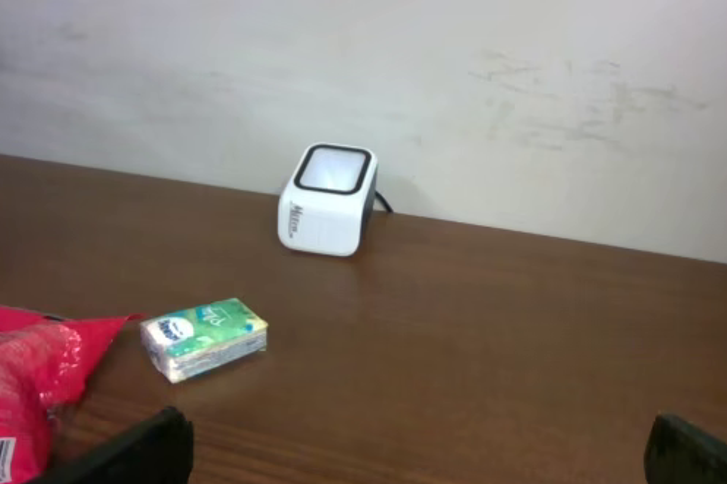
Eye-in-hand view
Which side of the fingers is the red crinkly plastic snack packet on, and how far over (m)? left: 0.234 m
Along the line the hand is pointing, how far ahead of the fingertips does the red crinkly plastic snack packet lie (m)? approx. 0.158 m
